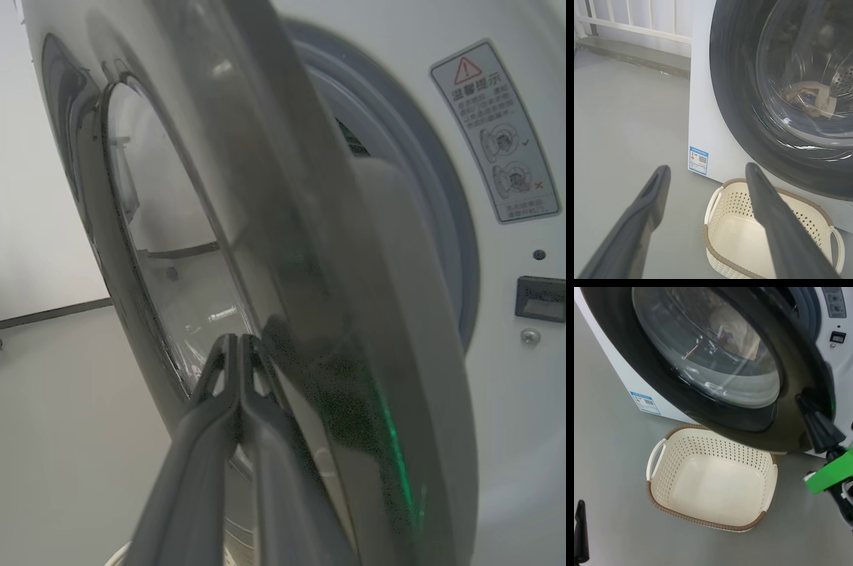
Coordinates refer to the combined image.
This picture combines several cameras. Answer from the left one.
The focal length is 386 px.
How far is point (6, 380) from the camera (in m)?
1.215
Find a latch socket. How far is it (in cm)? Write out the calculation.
Pixel: (544, 299)
Opposite edges: (541, 320), (545, 277)
Size in the image = sqrt((545 - 541)^2 + (320 - 277)^2) = 43 px
Actual size ≈ 2.1 cm
Depth = focal length * actual size / size in the image = 386 * 2.1 / 43 = 18.9 cm
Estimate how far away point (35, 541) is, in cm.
63.7
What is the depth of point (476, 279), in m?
0.195
